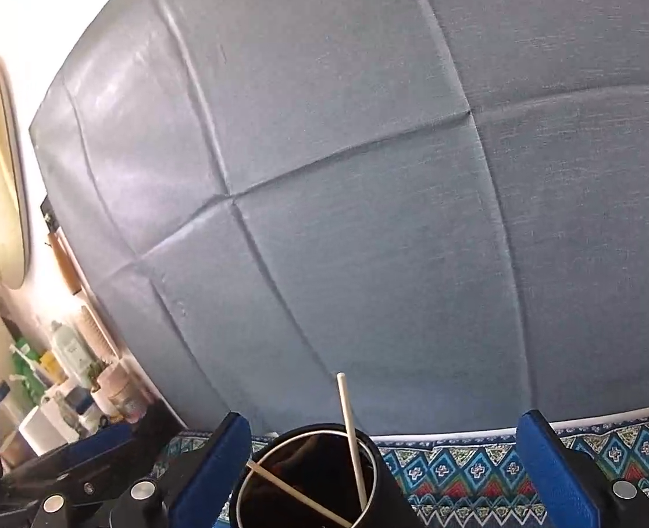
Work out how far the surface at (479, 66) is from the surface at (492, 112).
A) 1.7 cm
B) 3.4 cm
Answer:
B) 3.4 cm
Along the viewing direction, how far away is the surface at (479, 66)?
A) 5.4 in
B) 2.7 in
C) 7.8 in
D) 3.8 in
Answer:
C) 7.8 in
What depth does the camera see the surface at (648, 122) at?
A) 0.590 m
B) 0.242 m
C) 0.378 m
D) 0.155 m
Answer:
D) 0.155 m
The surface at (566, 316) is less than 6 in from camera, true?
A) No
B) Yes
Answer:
A) No
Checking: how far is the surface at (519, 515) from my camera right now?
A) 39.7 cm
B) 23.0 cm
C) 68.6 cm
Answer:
B) 23.0 cm
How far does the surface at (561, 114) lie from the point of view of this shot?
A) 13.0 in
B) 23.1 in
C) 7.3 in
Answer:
C) 7.3 in
